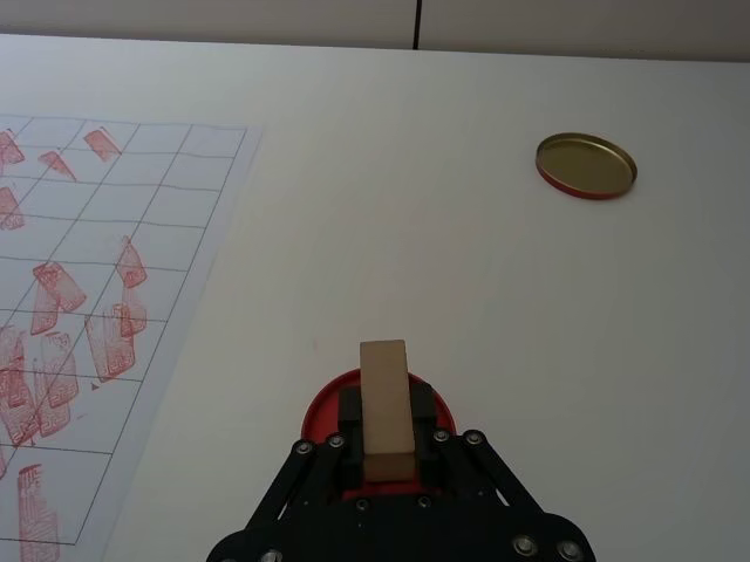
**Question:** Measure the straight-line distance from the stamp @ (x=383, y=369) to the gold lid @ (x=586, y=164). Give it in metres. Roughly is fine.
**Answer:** approximately 0.22 m

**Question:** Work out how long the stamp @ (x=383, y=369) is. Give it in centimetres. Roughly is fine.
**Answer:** approximately 5 cm

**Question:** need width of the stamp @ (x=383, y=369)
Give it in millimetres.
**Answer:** approximately 17 mm

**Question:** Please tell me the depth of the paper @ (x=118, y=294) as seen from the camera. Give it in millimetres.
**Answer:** approximately 240 mm

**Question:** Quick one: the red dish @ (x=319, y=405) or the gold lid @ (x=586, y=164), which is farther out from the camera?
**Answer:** the gold lid

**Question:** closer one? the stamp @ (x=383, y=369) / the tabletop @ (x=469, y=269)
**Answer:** the stamp

